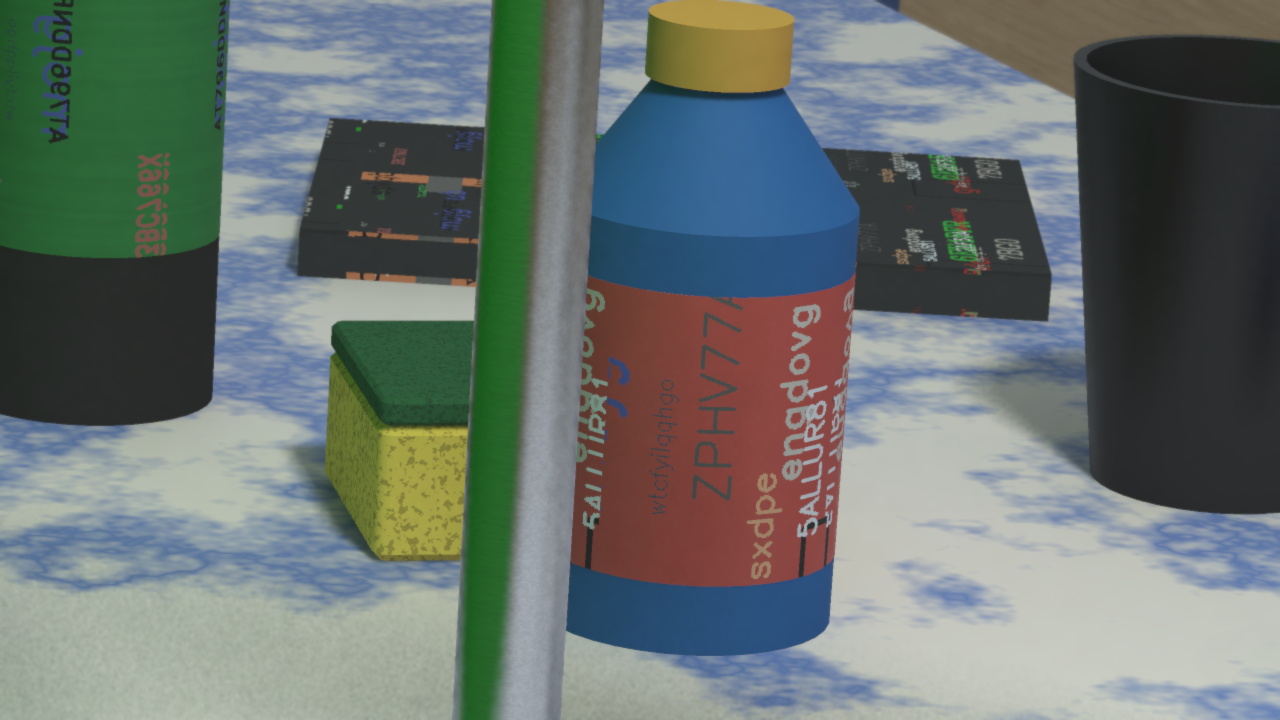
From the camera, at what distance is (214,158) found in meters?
1.266

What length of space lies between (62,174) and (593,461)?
0.609ft

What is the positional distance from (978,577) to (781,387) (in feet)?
0.319

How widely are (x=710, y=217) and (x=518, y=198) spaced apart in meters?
0.234

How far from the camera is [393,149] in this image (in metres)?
1.499

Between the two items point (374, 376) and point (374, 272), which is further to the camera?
point (374, 272)

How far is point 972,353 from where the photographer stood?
1374 mm

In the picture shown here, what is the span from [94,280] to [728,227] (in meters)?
0.208

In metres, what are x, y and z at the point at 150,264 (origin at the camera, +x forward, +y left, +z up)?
(1.256, 0.112, 0.022)

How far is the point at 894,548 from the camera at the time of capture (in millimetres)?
1206

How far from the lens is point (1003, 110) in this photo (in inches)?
65.22

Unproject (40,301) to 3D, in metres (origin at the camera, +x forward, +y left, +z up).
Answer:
(1.254, 0.138, 0.013)

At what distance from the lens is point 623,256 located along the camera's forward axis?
1.107 metres

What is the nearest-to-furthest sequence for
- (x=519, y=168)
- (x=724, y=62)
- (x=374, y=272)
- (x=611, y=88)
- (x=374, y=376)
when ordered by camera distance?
1. (x=519, y=168)
2. (x=724, y=62)
3. (x=374, y=376)
4. (x=374, y=272)
5. (x=611, y=88)

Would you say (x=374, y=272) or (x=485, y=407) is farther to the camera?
(x=374, y=272)

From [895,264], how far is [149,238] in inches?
9.26

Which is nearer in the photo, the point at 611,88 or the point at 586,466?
the point at 586,466

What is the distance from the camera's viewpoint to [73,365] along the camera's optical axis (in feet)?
4.124

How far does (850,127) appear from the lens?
5.315 ft

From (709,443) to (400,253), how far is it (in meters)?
0.307

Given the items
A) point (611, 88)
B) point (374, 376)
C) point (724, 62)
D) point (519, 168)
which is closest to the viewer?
point (519, 168)

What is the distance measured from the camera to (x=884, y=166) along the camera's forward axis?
151.6cm

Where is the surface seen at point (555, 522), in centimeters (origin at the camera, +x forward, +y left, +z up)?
(88.6, 1.4, -2.6)
